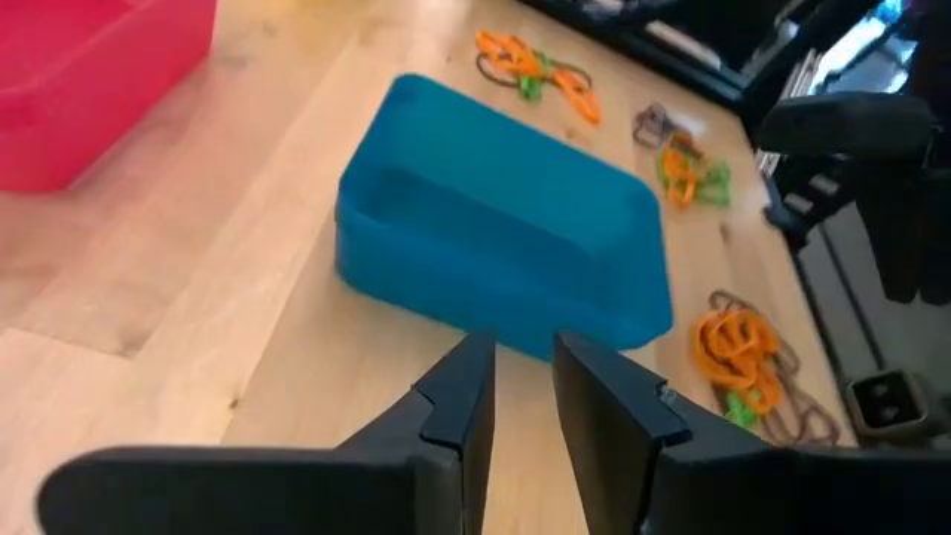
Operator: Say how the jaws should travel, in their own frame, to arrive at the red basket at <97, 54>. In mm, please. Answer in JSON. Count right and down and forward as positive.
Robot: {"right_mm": -181, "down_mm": -74, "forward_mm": 136}
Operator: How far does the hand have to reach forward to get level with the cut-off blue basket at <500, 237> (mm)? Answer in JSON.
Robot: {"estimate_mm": 226}
